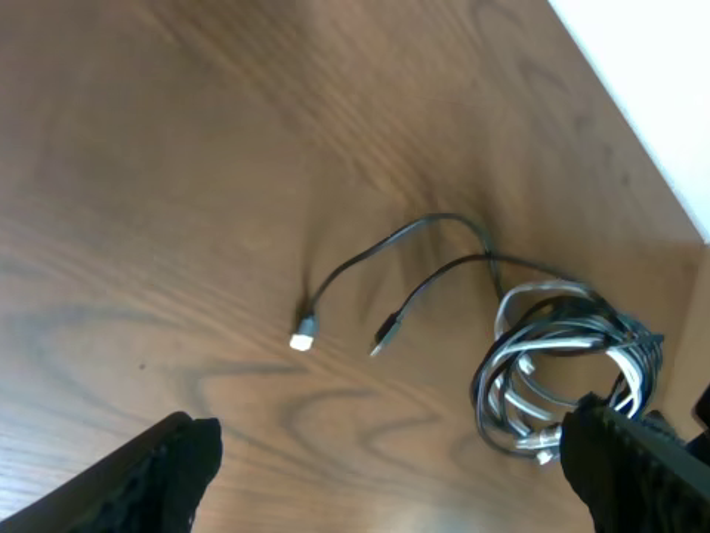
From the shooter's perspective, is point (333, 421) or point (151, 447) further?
point (333, 421)

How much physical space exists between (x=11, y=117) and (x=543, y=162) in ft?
1.803

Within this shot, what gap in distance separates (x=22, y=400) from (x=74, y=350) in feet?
0.135

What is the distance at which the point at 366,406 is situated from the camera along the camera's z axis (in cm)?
48.2

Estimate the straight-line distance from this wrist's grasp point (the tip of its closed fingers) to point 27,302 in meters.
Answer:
0.313

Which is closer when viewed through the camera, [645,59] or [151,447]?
[151,447]

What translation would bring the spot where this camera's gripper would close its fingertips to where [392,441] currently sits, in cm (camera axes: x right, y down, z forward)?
(3.4, 15.2, 41.2)

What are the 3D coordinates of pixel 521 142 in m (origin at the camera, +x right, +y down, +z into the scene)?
(0.208, -0.154, 0.582)

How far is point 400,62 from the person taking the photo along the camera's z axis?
1.534 feet

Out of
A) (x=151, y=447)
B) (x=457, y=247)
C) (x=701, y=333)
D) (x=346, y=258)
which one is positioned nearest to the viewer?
(x=151, y=447)

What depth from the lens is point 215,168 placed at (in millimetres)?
379

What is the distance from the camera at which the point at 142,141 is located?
350mm

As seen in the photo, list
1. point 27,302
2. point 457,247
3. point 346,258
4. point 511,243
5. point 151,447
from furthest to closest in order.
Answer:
point 511,243 → point 457,247 → point 346,258 → point 27,302 → point 151,447

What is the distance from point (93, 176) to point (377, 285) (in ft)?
0.838

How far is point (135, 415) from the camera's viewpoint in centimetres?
36.4

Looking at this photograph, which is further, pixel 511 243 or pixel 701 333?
pixel 701 333

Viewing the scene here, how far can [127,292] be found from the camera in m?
0.354

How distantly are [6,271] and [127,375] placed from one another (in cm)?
10.2

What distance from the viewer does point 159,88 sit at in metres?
0.352

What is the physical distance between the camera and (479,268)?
558 mm

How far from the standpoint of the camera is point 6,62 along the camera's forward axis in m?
0.306

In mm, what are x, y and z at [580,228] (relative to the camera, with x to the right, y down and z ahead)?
(328, -55, 672)

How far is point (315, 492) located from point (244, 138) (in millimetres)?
326

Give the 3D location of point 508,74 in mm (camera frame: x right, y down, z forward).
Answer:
(183, -228, 557)

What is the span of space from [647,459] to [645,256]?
2.844 feet

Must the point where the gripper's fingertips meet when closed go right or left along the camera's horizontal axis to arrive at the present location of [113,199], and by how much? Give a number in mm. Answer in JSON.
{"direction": "left", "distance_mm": 172}

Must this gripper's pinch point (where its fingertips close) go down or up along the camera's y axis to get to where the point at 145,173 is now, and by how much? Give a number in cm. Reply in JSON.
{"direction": "up", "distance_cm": 9.9}
